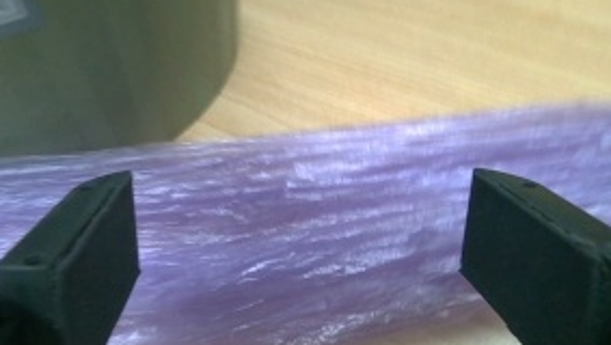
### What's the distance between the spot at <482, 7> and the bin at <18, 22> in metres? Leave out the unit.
0.189

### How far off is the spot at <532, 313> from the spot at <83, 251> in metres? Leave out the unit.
0.070

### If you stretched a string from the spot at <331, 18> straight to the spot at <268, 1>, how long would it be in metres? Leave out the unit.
0.031

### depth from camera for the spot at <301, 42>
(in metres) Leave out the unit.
0.200

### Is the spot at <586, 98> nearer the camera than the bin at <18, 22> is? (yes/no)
No.

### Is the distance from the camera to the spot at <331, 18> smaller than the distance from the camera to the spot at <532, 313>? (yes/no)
No.

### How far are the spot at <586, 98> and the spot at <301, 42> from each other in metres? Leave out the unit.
0.110

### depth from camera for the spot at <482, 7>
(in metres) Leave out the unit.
0.216

